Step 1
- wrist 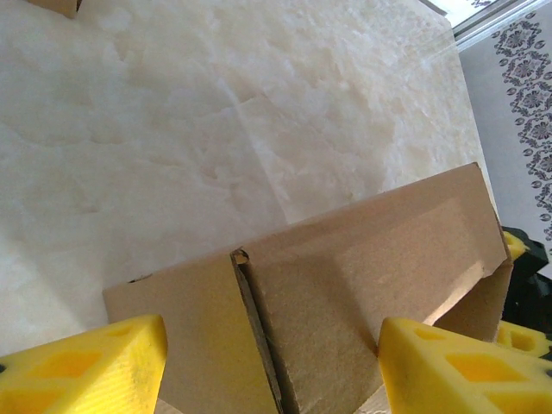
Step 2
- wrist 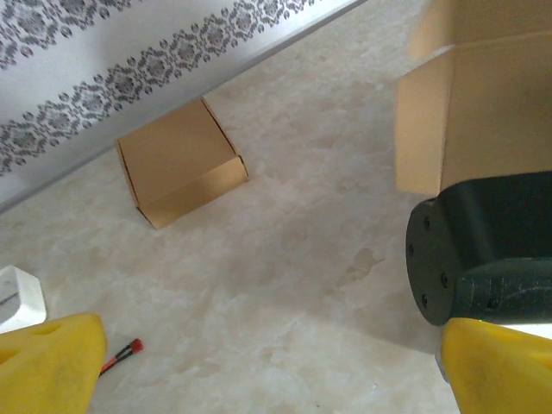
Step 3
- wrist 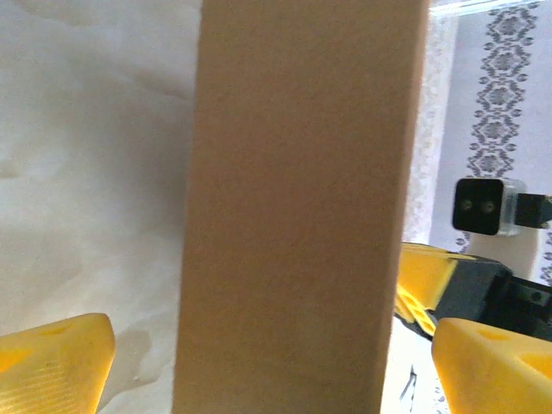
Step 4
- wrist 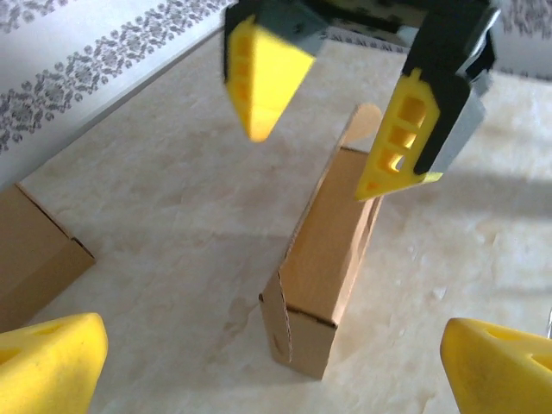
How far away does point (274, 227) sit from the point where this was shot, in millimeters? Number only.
432
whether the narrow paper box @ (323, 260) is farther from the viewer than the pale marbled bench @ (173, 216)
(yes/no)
no
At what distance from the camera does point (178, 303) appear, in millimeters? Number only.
381
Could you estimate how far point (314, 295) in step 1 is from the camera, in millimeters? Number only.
85
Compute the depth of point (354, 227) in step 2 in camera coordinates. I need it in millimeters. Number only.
419
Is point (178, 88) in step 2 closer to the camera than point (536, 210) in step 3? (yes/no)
no
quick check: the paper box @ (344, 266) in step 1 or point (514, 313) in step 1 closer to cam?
paper box @ (344, 266) in step 1
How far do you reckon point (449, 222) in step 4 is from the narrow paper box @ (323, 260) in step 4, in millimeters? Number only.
266
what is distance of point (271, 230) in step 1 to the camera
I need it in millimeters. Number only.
274
